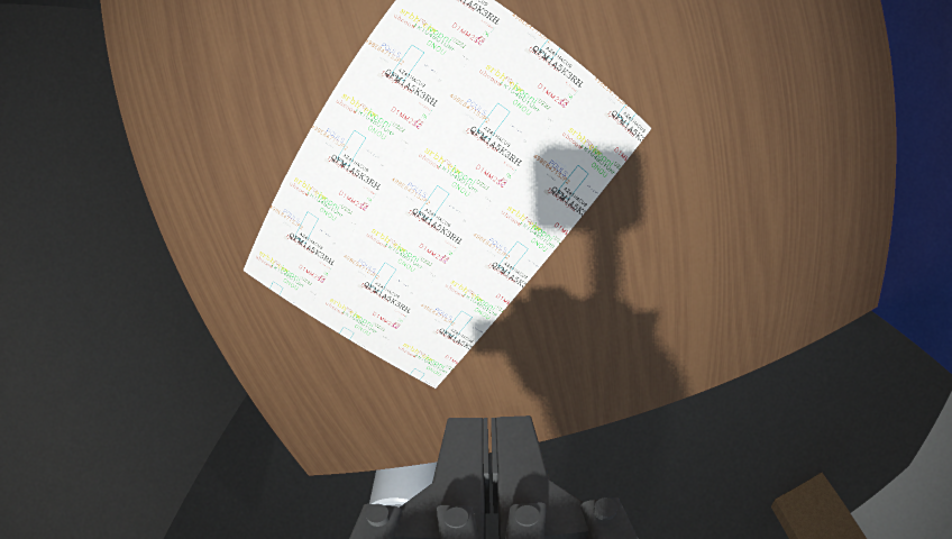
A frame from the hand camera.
gripper-frame in-plane gripper move to the sheet of paper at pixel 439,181 ... 3.3 centimeters to the left; 2.9 centimeters up
distance from fingertips to the spot at pixel 322,402 ... 33.2 centimeters
forward gap from the gripper tips along the approach axis to the sheet of paper ... 21.7 centimeters
